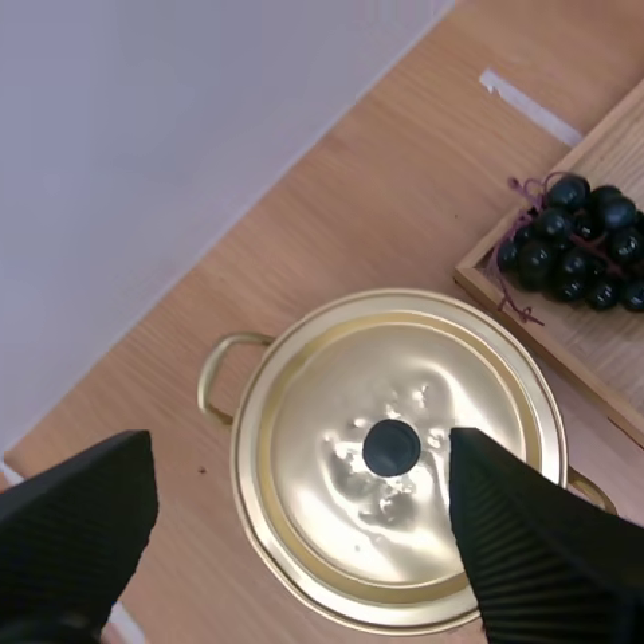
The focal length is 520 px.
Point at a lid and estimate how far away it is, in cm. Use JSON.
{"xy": [354, 399], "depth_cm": 27.5}
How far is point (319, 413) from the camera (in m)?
0.28
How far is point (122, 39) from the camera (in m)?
0.22
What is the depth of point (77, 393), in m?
0.38
